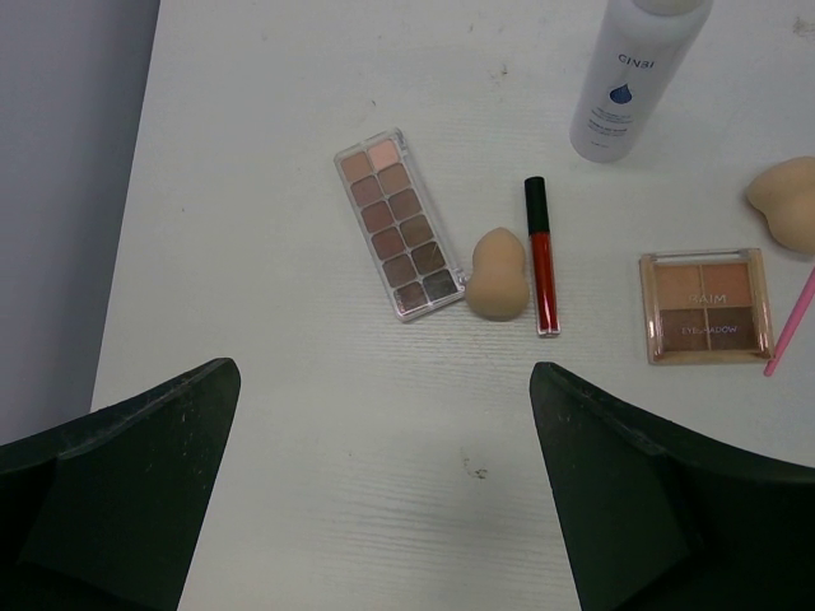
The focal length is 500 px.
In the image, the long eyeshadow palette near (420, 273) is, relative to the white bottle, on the left.
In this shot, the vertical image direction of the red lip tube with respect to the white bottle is down.
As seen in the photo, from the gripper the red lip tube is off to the right.
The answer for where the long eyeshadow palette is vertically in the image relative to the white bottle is down.
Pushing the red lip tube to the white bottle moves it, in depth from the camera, closer
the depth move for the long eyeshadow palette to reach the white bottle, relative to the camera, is closer
